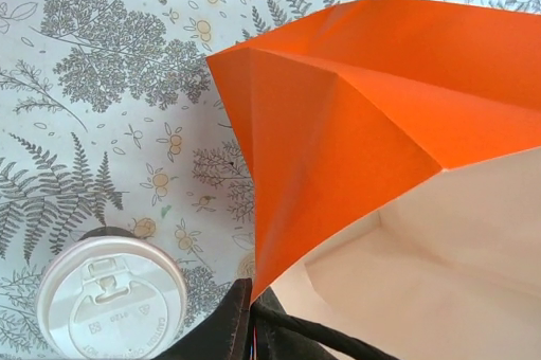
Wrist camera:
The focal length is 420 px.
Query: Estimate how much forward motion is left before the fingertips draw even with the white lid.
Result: Roughly 0.052 m ahead of the tips.
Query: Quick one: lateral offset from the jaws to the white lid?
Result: Just about 0.087 m left.
